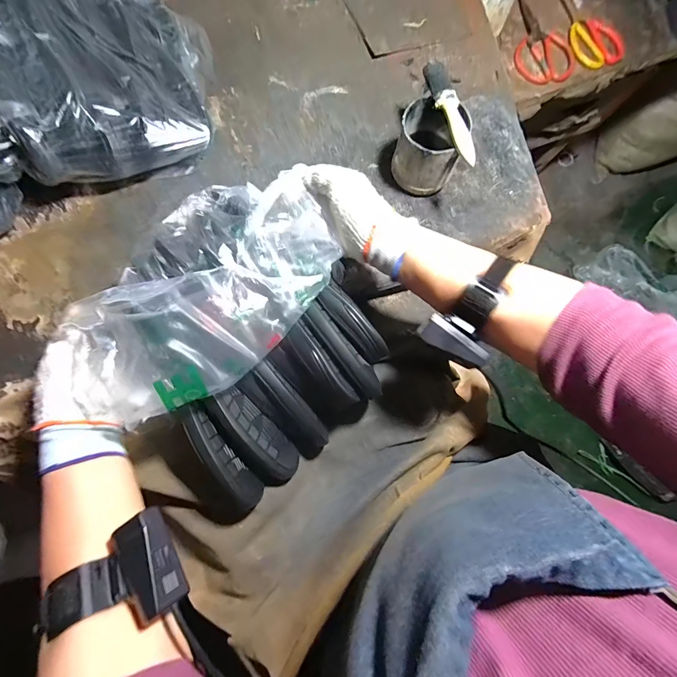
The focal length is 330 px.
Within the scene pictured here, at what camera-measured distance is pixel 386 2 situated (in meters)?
0.563

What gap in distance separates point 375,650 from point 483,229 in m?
0.488

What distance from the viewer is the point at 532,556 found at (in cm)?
17.8

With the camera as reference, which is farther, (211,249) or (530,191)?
(530,191)

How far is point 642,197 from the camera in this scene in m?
1.127

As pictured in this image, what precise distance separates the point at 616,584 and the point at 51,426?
43.0 centimetres

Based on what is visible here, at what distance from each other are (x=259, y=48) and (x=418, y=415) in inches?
25.00

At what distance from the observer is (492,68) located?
562 mm

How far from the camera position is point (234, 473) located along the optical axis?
35.3 cm

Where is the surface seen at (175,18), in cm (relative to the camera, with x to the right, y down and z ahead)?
(-25.2, -49.6, 50.8)

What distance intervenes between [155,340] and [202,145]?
30.4cm

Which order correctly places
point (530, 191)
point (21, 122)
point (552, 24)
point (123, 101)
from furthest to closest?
point (552, 24), point (530, 191), point (123, 101), point (21, 122)

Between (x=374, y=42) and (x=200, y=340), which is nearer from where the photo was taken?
(x=200, y=340)

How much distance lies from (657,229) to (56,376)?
5.676ft

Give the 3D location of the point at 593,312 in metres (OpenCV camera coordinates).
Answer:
(0.207, -0.021, 0.266)

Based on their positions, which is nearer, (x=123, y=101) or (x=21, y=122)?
(x=21, y=122)

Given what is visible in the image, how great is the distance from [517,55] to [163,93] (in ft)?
2.049

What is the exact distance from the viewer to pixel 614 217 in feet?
3.888

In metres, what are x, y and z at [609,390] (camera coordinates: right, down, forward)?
(0.202, 0.039, 0.245)

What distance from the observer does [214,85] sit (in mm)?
511

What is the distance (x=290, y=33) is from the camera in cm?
54.5

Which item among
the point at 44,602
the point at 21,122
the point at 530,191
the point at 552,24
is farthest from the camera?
the point at 552,24

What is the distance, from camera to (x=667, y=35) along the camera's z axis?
2.164 feet
